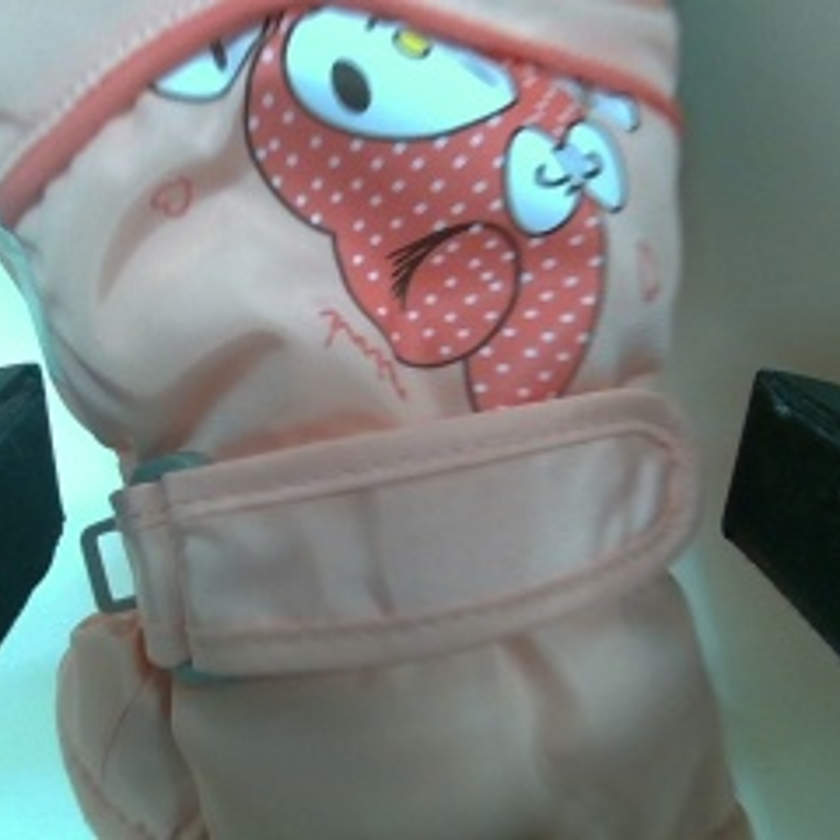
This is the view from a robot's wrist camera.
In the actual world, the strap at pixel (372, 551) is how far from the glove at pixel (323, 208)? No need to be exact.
0.04 m
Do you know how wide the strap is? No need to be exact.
0.02 m
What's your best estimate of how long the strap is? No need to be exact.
0.06 m
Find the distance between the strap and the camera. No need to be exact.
0.07 m
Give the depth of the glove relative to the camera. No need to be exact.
0.08 m
